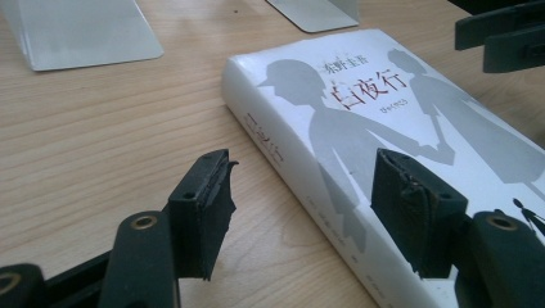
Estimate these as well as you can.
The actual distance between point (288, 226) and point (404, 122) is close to 9.2 centimeters.
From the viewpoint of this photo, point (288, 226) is 15.3 centimeters away.
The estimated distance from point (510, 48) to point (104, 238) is 25.3 centimeters.
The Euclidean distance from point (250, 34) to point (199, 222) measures 23.6 centimeters.
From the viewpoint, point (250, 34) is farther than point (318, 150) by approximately 12.6 centimeters.
